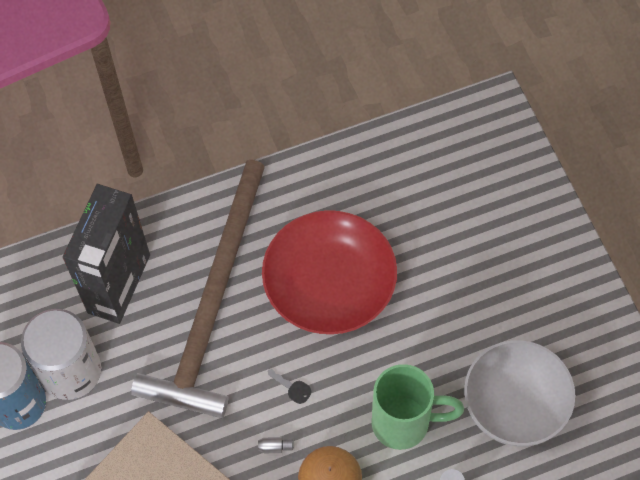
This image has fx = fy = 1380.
The Euclidean distance from the key at (293, 388) to the can at (61, 354) measures 0.9 feet.
The box at (107, 253) lies at roughly 5.0 feet from the camera.
The distance between the lens and the can at (61, 354) is 5.0 feet.
From where the picture was taken, the bowl at (329, 272) is about 5.5 feet away.
The camera sees the surface at (331, 235) at a depth of 5.6 feet.
Ranking the key at (293, 388) and the surface at (75, 209) by depth, the farther comes out as the surface at (75, 209).
Looking at the surface at (11, 191) and the surface at (379, 411), the camera sits closer to the surface at (379, 411).
The estimated depth of the surface at (344, 298) from the camera is 5.5 feet.
